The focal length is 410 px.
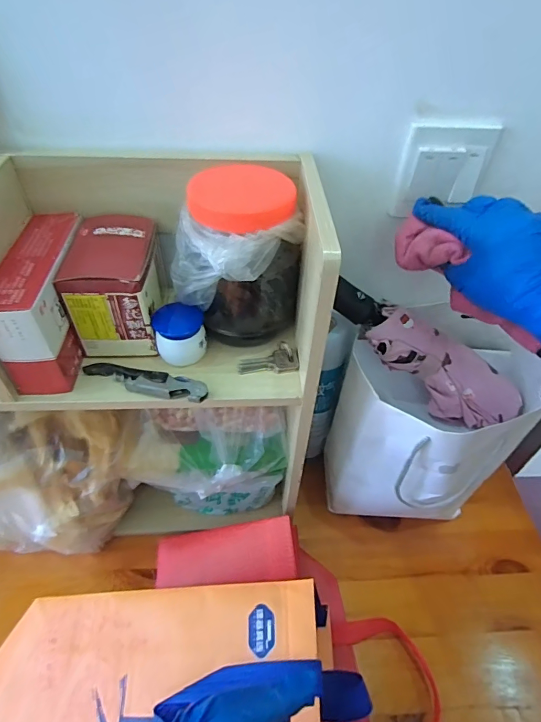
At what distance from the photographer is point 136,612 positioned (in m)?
0.426

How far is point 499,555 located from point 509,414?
0.238 m

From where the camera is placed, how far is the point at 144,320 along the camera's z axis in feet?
1.219

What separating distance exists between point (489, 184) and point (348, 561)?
539 millimetres

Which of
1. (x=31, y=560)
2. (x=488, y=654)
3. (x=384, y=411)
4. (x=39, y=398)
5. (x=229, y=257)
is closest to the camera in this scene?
(x=229, y=257)

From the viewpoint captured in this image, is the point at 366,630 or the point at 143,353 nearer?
the point at 143,353

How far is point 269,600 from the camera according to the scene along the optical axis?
0.399 meters

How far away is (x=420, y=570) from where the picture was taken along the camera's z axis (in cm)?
55.8

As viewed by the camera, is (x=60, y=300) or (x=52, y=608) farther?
(x=52, y=608)

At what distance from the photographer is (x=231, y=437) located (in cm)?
48.2

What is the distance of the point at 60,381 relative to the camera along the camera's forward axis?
0.355m

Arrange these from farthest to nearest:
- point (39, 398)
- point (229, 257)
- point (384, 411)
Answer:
point (384, 411) > point (39, 398) > point (229, 257)

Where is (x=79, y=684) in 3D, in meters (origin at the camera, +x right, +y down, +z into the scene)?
(-0.188, 0.318, 0.409)

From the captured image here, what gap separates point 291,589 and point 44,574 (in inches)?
14.76

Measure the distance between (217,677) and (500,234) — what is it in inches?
17.58

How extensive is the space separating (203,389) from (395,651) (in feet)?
1.337

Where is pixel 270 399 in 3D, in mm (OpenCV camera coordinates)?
(0, 36, 384)

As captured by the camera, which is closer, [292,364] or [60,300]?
[60,300]

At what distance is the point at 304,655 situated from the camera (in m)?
0.363

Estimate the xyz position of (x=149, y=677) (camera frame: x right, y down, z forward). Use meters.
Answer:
(-0.114, 0.297, 0.390)

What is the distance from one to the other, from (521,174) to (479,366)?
255 mm

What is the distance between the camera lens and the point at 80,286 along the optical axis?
1.124 ft

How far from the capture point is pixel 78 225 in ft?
1.267
